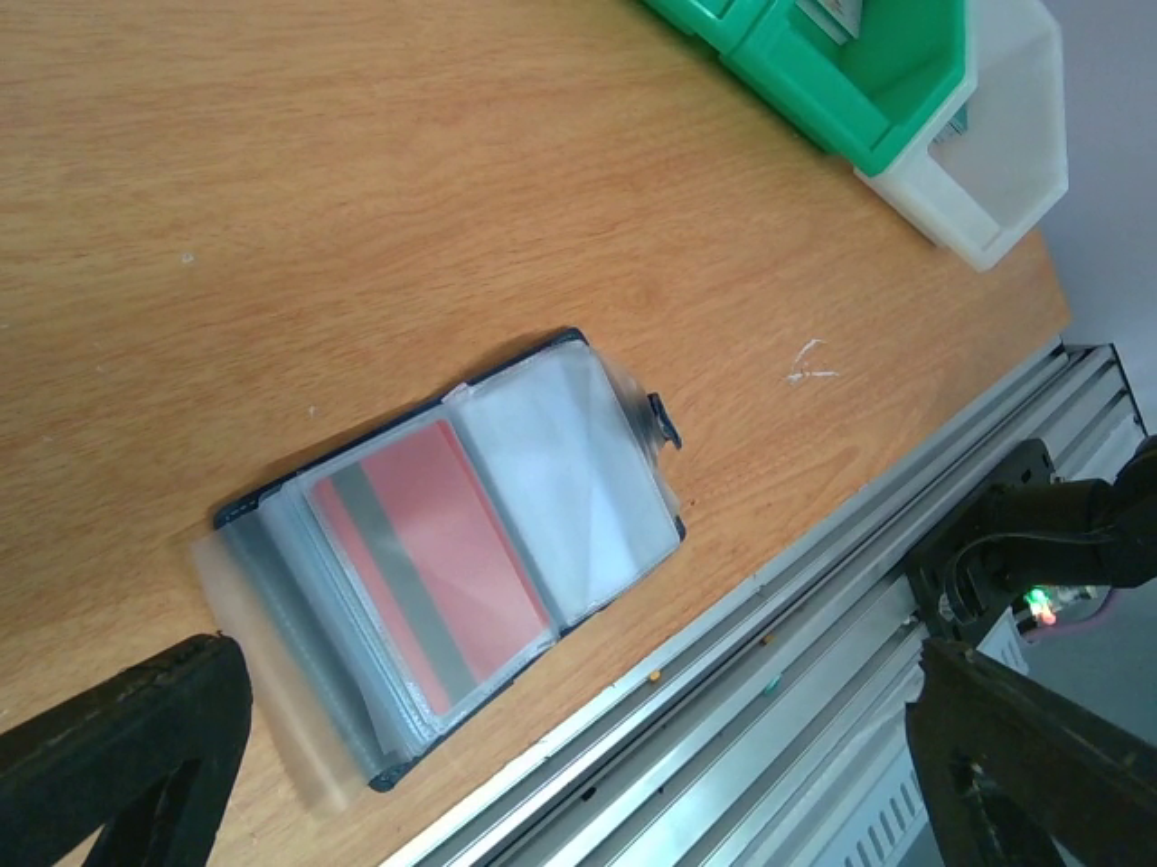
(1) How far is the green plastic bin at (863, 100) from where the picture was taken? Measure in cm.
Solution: about 38.2 centimetres
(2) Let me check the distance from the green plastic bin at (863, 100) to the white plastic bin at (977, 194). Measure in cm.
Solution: about 15.4 centimetres
